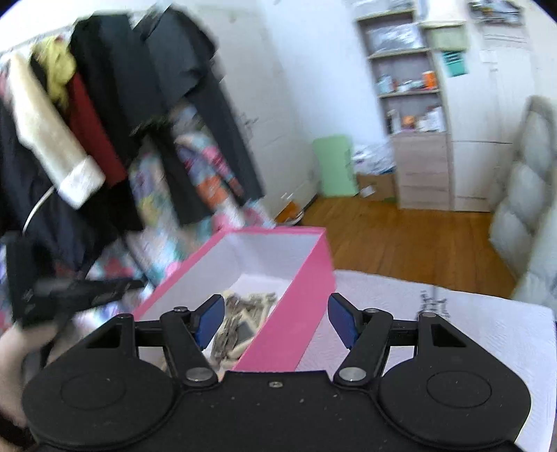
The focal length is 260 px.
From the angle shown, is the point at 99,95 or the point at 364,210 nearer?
the point at 99,95

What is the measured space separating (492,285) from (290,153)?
73.74 inches

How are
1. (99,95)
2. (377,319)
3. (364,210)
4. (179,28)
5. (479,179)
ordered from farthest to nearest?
(364,210)
(479,179)
(179,28)
(99,95)
(377,319)

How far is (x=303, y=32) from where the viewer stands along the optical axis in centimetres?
169.5

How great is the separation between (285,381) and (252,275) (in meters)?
0.45

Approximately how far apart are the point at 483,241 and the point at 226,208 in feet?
5.18

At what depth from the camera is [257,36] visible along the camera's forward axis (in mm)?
1752

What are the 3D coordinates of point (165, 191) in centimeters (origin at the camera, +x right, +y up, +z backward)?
(-44.4, 21.0, -98.0)

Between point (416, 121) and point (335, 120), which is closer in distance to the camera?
point (416, 121)

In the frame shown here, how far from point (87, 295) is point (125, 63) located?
914 mm

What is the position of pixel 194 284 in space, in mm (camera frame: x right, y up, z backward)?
(-134, -70, -421)

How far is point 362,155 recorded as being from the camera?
197.8 cm

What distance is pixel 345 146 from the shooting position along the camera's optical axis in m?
2.21

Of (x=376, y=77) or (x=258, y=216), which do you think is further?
(x=376, y=77)

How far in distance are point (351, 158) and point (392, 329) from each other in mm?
2390

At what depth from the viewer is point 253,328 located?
1.113ft

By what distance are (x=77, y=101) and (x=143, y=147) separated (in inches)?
16.48

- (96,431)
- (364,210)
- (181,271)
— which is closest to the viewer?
(96,431)

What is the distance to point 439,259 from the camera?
132.8 cm

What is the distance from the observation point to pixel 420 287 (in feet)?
1.12

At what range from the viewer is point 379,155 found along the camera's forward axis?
75.05 inches

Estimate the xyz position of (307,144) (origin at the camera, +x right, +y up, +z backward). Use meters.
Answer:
(0.324, 0.974, -2.422)

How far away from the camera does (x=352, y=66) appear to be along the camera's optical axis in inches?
66.41
